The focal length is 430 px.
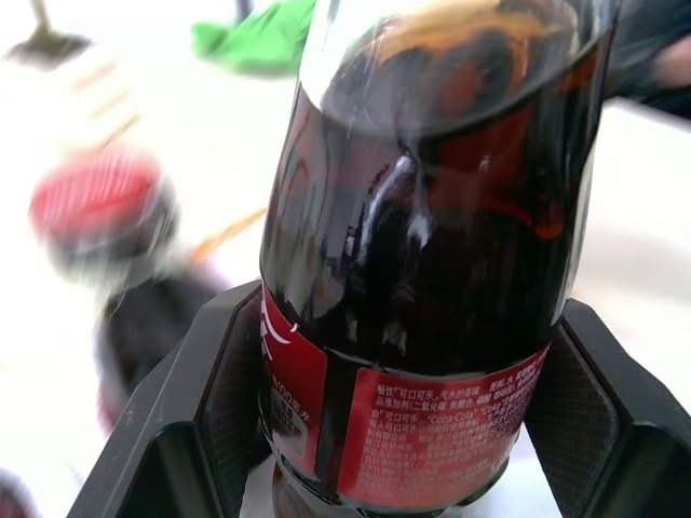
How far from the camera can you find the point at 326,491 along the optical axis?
0.232 ft

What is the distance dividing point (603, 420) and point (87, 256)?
0.347 ft

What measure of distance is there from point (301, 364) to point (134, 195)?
6.3 cm

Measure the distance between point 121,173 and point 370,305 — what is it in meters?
0.078

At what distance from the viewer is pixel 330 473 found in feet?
0.224

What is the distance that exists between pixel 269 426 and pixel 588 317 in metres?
0.060

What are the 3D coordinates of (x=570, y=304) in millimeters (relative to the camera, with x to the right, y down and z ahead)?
(41, 8, 77)

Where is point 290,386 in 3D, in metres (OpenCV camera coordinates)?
(-0.009, 0.020, 0.067)

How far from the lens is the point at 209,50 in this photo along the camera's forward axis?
0.582 meters

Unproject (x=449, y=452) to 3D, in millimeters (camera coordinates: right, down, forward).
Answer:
(15, 29, 64)

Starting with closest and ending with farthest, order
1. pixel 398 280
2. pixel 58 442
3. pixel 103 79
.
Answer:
pixel 398 280 < pixel 58 442 < pixel 103 79

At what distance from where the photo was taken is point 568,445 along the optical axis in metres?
0.068

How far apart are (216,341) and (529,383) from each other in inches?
1.99

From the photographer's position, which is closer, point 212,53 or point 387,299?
point 387,299

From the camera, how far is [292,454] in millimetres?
73

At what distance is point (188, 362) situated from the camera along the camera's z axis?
0.216ft

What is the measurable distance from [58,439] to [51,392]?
0.020m

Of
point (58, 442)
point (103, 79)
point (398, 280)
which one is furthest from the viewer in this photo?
point (103, 79)

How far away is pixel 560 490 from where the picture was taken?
0.231 feet

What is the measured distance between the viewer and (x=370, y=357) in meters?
0.057

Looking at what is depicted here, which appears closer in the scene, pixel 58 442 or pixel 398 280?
pixel 398 280

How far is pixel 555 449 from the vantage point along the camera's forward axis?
2.85 inches
